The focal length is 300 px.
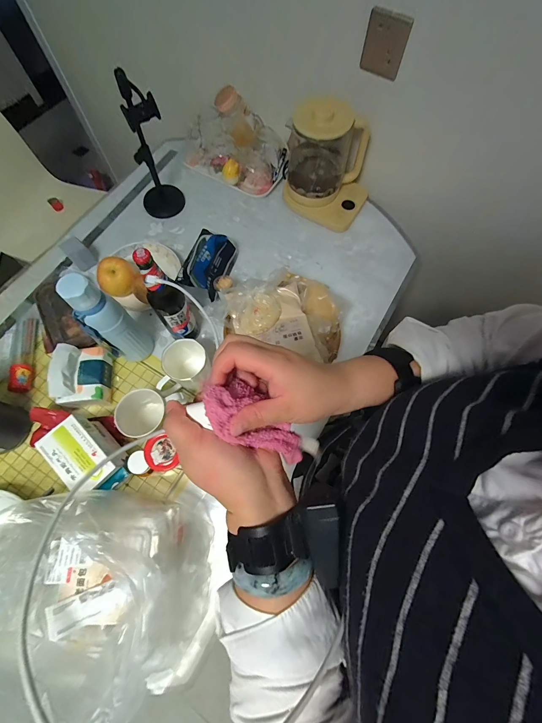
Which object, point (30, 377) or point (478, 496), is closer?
point (478, 496)

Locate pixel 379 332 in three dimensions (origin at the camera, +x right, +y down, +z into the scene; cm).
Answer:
(26.4, -6.9, 72.3)

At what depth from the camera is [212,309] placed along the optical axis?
62.9 centimetres

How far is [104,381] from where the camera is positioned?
633 mm

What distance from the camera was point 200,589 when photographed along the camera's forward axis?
51.8cm

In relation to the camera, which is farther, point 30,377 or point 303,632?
point 30,377

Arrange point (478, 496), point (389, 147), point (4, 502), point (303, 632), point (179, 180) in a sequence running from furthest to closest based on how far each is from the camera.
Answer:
point (179, 180), point (389, 147), point (4, 502), point (303, 632), point (478, 496)

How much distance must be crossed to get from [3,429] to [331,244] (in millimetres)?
845

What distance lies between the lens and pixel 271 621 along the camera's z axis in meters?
0.221

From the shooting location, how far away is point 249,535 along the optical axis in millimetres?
227

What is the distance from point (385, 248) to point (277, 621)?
82.9 cm

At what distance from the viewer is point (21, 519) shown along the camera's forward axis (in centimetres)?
42.2

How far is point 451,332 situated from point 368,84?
2.027ft

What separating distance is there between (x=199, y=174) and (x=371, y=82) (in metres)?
0.478

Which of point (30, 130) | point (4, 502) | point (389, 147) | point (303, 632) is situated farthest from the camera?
point (30, 130)

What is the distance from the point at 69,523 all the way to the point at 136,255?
0.403m

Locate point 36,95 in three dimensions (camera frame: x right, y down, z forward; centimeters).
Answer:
(-146.4, -166.2, 185.7)

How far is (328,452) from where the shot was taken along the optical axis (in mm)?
390

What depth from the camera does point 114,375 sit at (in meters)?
0.672

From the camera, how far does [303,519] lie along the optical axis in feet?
0.755

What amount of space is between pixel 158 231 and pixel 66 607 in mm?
806

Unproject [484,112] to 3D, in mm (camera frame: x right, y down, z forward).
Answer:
(419, -489, 584)

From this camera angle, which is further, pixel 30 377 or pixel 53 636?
pixel 30 377
